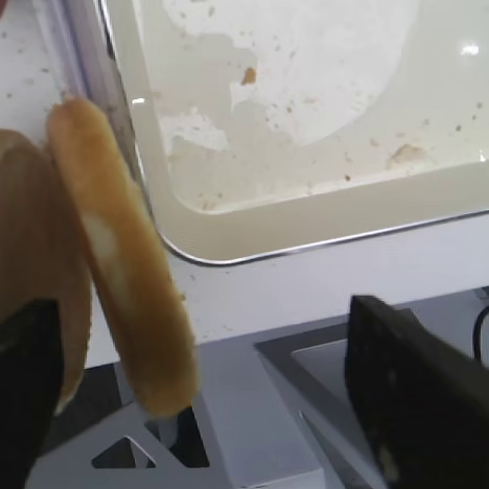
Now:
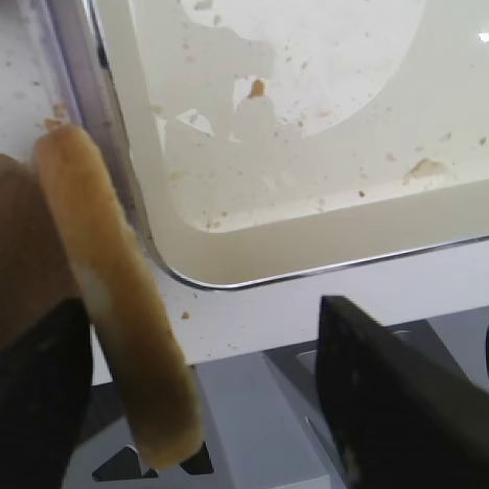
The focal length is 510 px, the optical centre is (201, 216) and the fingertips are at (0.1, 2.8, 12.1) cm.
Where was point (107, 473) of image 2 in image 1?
[105, 462]
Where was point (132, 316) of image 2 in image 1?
[135, 259]
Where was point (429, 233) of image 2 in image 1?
[411, 213]
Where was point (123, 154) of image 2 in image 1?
[126, 134]
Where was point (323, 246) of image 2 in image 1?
[311, 225]
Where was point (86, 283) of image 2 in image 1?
[94, 231]
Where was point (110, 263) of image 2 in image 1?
[117, 212]
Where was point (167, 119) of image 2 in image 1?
[166, 104]
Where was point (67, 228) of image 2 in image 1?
[77, 182]
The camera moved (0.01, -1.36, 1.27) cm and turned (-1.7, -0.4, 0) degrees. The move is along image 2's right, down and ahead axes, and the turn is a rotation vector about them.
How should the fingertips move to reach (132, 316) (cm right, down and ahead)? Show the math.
Match in image 1: (135, 259)
Lens distortion: small
With the camera's turn undone = (135, 259) rotated by (1.7, 0.4, 0) degrees = (139, 244)
Shift in y = 244 - 316 = -72 px
Pixels from centre = 244 - 216 = 28 px
Depth = (focal length * move down - pixels from centre * move ahead) / shift = (510 * (-1.36) - 28 * 1.27) / (-72) = (-693.6 - 35.56) / (-72) = -729.16 / (-72) = 10.1 cm
Right of the camera = (x - centre x) * depth / focal length = (132 - 201) * 10.1 / 510 = -1.4 cm
Down from the camera = (y - centre y) * depth / focal length = (316 - 216) * 10.1 / 510 = 2.0 cm
From the fingertips = (right, down, depth) - fingertips = (-1.4, 2.0, 10.1) - (0.1, 2.8, 12.1) = (-1.5, -0.8, -2.0) cm
Is that point where the fingertips would close? maybe
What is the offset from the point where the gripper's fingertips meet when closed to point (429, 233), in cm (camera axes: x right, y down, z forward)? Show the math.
Match in image 1: (411, 213)
Lens distortion: small
With the camera's turn undone = (411, 213) rotated by (1.7, 0.4, 0) degrees = (415, 198)
Shift in y = 198 - 233 = -35 px
Pixels from centre = 198 - 216 = -18 px
Depth = (focal length * move down - pixels from centre * move ahead) / shift = (510 * (-1.36) - (-18) * 1.27) / (-35) = (-693.6 - (-22.86)) / (-35) = -670.74 / (-35) = 19.2 cm
Right of the camera = (x - centre x) * depth / focal length = (429 - 201) * 19.2 / 510 = 8.6 cm
Down from the camera = (y - centre y) * depth / focal length = (233 - 216) * 19.2 / 510 = 0.6 cm
From the fingertips = (right, down, depth) - fingertips = (8.6, 0.6, 19.2) - (0.1, 2.8, 12.1) = (8.5, -2.2, 7.1) cm
Is that point where the fingertips would close? no
